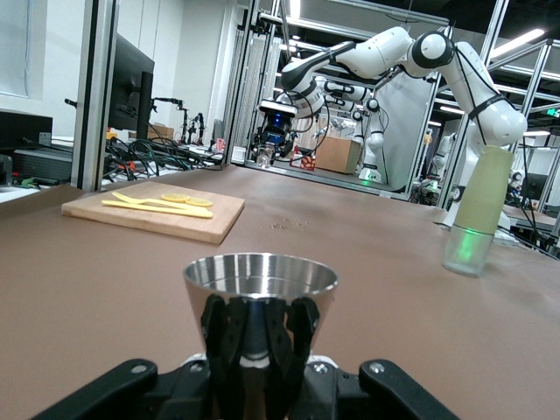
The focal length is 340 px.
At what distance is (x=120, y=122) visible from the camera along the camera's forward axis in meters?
1.27

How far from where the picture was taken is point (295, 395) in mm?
95

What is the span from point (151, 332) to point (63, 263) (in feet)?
0.51

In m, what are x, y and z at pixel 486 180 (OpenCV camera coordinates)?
(0.353, -0.058, 0.583)

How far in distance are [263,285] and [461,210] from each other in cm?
57.5

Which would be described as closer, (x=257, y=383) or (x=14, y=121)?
(x=257, y=383)

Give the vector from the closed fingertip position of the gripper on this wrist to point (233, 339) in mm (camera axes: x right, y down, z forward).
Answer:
(-4, -28, -71)

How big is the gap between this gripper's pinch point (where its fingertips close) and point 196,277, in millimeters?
56

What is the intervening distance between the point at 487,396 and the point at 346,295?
0.18 meters

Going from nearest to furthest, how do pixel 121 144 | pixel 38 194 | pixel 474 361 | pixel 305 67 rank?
pixel 474 361
pixel 38 194
pixel 305 67
pixel 121 144

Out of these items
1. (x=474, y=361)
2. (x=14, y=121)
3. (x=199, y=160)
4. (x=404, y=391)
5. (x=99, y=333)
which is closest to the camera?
(x=404, y=391)

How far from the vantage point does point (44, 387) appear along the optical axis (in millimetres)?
198

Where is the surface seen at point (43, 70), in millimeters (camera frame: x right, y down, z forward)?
(-1930, -1154, 2700)

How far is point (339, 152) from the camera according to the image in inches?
133.16

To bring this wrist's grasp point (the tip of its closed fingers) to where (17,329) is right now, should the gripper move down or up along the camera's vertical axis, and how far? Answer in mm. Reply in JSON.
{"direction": "down", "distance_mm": 21}

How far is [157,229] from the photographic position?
50.3 cm

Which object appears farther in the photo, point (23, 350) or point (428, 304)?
point (428, 304)

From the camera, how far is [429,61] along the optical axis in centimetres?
92.1

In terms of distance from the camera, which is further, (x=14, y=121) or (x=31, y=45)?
(x=31, y=45)

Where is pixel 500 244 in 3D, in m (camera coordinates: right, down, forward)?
(0.670, 0.094, 1.034)

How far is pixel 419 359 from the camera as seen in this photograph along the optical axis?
310 millimetres

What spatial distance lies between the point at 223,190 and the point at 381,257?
54.0 centimetres

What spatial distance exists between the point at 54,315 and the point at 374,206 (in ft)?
3.86

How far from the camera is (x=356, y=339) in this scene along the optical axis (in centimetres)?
32.2

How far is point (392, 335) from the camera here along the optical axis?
0.34 m

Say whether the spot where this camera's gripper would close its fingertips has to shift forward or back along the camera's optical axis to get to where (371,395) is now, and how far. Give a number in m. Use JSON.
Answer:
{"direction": "back", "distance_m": 0.066}

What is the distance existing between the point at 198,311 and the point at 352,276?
413 millimetres
